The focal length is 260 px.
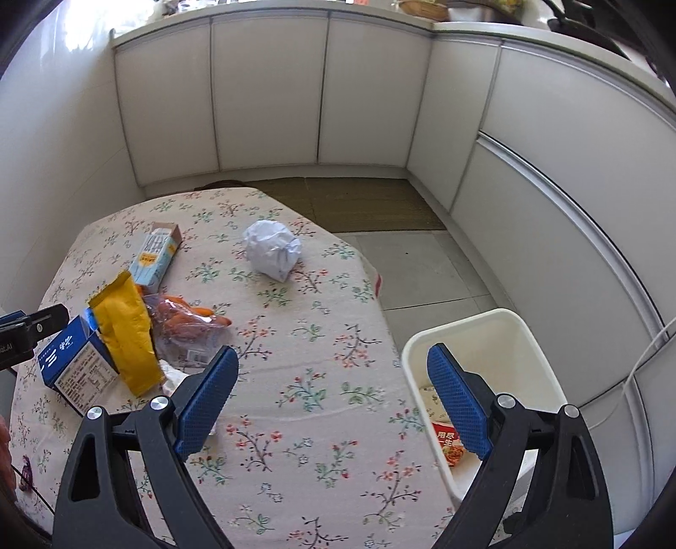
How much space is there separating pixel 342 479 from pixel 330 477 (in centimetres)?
1.2

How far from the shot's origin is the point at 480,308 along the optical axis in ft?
2.188

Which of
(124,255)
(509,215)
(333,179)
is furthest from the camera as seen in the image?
(333,179)

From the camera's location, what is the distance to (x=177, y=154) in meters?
0.807

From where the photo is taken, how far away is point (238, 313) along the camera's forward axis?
0.972 feet

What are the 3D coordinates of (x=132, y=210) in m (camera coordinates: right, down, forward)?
(-0.412, -0.141, 0.405)

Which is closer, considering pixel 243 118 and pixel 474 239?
pixel 474 239

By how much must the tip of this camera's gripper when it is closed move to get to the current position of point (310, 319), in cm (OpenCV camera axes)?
(-2.8, 1.1, 17.1)

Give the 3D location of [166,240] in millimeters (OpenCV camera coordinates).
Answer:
(-242, -57, 321)

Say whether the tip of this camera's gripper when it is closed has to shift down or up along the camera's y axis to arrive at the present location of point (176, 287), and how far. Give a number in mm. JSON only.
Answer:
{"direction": "up", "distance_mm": 25}

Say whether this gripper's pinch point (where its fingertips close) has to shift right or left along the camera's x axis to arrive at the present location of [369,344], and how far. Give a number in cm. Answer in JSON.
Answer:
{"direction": "right", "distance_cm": 3.9}

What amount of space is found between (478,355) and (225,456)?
0.381m

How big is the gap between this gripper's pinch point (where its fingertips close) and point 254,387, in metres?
0.154

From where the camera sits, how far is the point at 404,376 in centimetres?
25.9

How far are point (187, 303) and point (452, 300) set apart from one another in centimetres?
64.5

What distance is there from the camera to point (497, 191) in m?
0.575

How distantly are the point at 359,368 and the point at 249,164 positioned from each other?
937 mm

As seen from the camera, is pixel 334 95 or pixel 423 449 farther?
pixel 334 95

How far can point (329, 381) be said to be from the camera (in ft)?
0.825

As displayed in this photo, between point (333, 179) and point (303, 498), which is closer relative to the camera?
point (303, 498)

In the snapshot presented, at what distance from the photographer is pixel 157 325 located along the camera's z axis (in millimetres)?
237

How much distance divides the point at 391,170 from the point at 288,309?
3.260 feet

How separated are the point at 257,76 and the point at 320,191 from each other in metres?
0.523

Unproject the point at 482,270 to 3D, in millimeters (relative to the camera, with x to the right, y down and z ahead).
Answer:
(469, -26, 725)

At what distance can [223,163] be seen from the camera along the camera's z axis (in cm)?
89.6

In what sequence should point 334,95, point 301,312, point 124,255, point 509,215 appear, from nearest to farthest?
1. point 301,312
2. point 124,255
3. point 509,215
4. point 334,95

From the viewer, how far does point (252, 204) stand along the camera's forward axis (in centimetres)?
44.9
